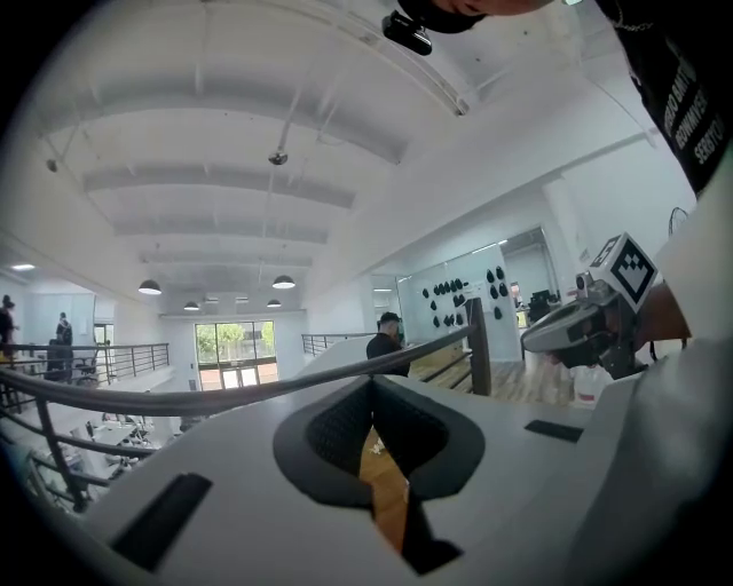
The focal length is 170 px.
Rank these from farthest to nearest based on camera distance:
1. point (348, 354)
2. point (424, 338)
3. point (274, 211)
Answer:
point (424, 338)
point (274, 211)
point (348, 354)

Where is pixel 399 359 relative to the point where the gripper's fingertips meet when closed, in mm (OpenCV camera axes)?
(159, 319, 779)

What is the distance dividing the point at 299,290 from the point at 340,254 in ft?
10.763

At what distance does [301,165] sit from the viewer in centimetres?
241.0

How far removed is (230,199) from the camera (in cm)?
266.4

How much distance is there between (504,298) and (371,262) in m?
2.685

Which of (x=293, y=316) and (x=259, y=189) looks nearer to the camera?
(x=259, y=189)

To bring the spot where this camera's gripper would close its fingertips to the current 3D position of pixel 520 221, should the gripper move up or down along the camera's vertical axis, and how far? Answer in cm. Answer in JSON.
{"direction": "up", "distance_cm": 109.6}

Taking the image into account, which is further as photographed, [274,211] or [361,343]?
[274,211]

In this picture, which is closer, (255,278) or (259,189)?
(259,189)

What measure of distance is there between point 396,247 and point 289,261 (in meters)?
4.111

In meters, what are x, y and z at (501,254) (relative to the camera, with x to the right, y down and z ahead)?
(2.625, -0.722, 2.895)

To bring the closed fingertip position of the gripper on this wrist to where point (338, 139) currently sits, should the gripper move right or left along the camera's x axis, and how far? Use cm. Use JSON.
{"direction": "left", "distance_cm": 40.1}

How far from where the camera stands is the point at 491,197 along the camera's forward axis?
4.603ft

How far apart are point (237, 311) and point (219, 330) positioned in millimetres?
1018

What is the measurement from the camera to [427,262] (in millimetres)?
3985

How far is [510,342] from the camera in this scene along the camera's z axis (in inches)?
107.78

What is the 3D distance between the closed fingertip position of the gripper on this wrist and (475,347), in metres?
1.844

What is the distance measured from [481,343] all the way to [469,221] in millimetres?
1466

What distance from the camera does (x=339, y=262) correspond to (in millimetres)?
4087

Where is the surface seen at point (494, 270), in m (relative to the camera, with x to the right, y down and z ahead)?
(2.535, -0.412, 3.026)

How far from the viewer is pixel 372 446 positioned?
50.3 cm

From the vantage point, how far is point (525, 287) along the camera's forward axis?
4.906 meters

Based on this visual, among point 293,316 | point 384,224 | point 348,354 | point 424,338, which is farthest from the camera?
point 293,316

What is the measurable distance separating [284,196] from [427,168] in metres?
2.548

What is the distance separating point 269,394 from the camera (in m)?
0.523

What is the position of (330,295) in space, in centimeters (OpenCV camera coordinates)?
(-109.6, 13.8, 496.6)
